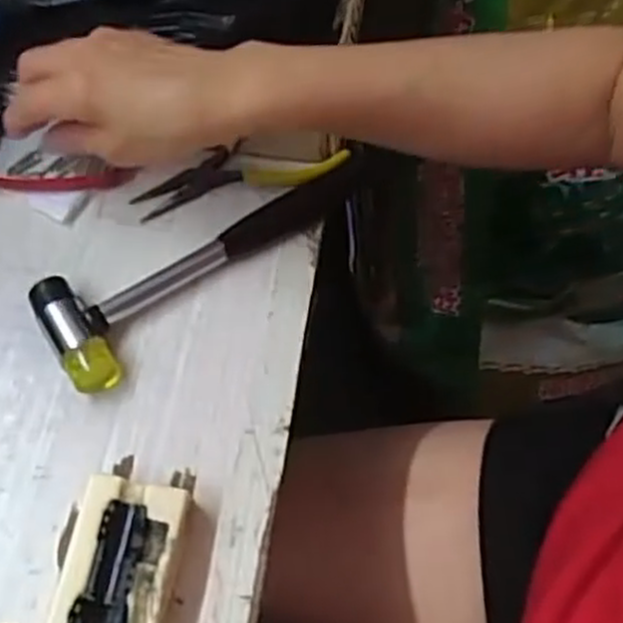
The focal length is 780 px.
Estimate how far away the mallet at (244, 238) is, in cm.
42.1
